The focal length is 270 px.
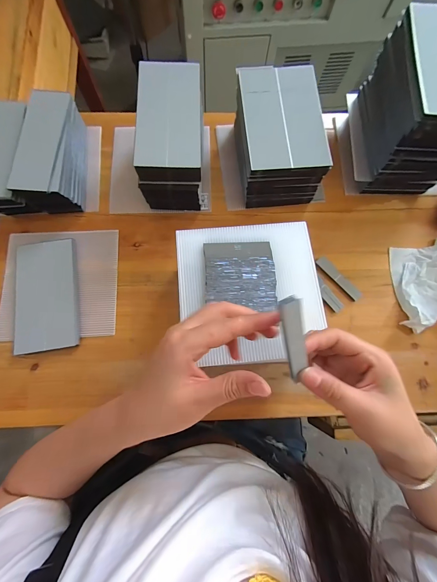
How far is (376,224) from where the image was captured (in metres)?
0.423

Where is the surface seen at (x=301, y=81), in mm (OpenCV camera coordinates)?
(113, -286, 362)

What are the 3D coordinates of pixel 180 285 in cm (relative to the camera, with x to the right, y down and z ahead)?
(-4.3, -0.6, 30.1)

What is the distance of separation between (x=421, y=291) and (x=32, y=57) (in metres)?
0.836

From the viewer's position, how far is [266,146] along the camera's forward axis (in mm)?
345

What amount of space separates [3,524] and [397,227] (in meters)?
0.602

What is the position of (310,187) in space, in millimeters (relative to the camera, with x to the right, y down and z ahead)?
(134, -150, 384)

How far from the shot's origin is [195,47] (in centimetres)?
83.3

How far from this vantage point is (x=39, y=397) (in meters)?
0.350

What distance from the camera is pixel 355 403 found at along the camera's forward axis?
0.666ft

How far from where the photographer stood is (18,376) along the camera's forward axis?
0.351 m

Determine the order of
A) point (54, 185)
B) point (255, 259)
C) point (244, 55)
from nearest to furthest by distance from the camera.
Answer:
point (255, 259) < point (54, 185) < point (244, 55)

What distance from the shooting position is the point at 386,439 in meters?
0.205

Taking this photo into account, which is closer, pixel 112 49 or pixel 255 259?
pixel 255 259

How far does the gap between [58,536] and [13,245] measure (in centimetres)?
36.1

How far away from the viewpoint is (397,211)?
43.0 cm

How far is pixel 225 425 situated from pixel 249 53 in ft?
3.630

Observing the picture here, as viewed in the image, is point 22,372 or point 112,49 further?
point 112,49

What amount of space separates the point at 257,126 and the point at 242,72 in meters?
0.084

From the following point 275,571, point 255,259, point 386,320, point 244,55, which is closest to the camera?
point 275,571

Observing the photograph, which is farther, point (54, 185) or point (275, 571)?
point (54, 185)

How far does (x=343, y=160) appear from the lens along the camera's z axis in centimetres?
44.8

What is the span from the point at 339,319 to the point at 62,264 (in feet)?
1.333
